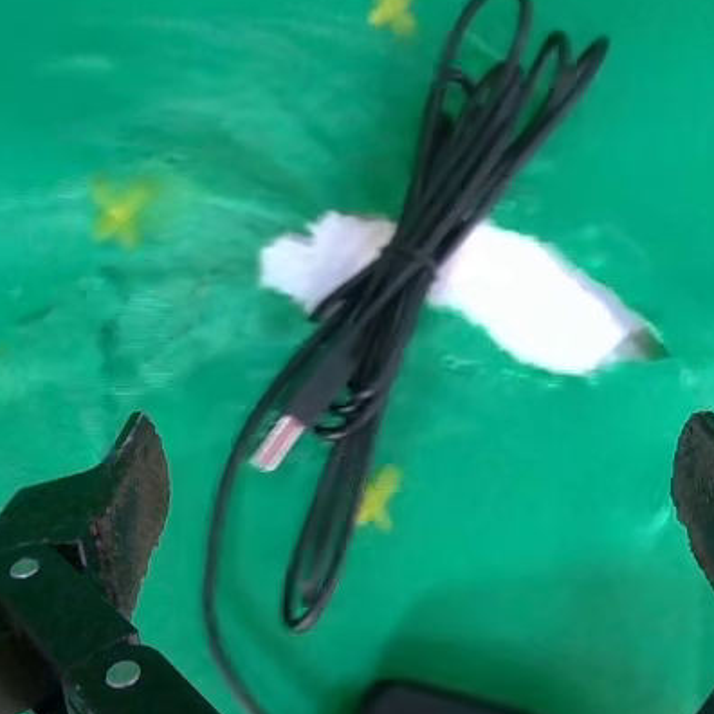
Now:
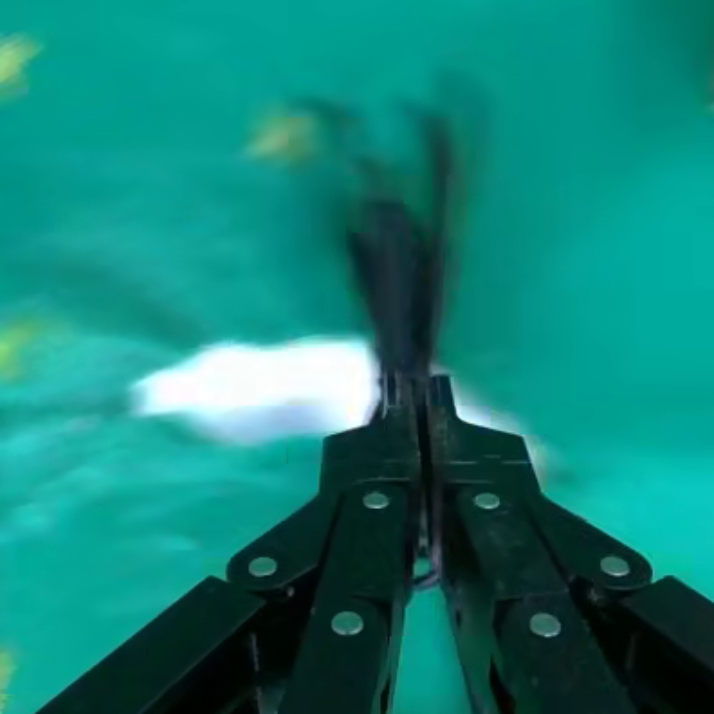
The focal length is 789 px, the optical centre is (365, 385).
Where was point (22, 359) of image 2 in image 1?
[147, 222]
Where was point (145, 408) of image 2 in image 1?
[260, 273]
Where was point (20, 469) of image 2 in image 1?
[143, 328]
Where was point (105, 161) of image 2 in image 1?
[223, 28]
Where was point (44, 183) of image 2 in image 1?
[165, 49]
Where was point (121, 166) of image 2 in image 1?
[238, 34]
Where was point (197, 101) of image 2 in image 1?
out of view
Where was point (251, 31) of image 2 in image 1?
out of view
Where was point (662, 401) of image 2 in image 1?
out of view
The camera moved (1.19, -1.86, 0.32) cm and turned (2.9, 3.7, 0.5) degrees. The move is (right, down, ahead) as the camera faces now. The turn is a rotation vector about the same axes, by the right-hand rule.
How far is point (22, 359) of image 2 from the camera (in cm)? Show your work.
Same point in image 1: (147, 222)
Lens distortion: small
Corrected for the turn = (147, 222) rotated by (-2.9, -3.7, -0.5) degrees = (92, 263)
Shift in y = 263 - 359 = -96 px
Pixels from centre = 263 - 385 = -122 px
Depth = (focal length * move down - pixels from centre * move ahead) / shift = (789 * (-1.86) - (-122) * 0.32) / (-96) = (-1467.54 - (-39.04)) / (-96) = -1428.5 / (-96) = 14.9 cm
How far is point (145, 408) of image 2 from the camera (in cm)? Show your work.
Same point in image 1: (260, 273)
Lens distortion: small
Corrected for the turn = (260, 273) rotated by (-2.9, -3.7, -0.5) degrees = (208, 314)
Shift in y = 314 - 408 = -94 px
Pixels from centre = 314 - 385 = -71 px
Depth = (focal length * move down - pixels from centre * move ahead) / shift = (789 * (-1.86) - (-71) * 0.32) / (-94) = (-1467.54 - (-22.72)) / (-94) = -1444.82 / (-94) = 15.4 cm
